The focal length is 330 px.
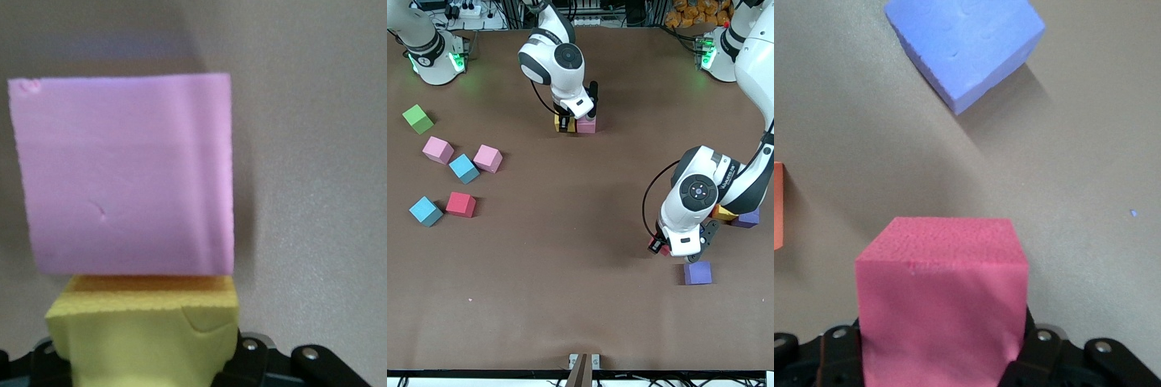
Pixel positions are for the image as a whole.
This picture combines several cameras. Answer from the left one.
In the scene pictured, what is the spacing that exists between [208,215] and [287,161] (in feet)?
0.229

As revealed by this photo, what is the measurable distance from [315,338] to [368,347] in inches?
1.08

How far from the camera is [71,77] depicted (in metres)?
0.147

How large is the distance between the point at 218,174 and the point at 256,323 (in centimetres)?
10.8

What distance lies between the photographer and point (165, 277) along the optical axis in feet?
0.365

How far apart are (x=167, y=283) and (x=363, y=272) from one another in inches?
4.16

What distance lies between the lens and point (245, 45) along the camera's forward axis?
14.1 cm

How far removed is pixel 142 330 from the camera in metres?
0.098

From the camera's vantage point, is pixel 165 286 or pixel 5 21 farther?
pixel 5 21

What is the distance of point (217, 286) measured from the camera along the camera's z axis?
0.107 meters

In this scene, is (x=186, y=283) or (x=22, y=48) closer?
(x=186, y=283)

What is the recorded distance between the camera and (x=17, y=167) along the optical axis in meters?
0.155

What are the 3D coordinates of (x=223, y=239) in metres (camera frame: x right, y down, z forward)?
(0.009, 0.014, 0.098)

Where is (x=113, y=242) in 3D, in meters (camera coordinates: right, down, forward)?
(-0.024, 0.015, 0.098)

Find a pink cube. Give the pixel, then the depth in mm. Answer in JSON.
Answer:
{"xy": [125, 172], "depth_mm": 94}

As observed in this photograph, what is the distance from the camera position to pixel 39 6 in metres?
0.141

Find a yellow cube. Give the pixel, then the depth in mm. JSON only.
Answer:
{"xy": [147, 336], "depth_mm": 99}

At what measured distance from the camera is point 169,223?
0.317 feet

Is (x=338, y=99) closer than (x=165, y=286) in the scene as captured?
No
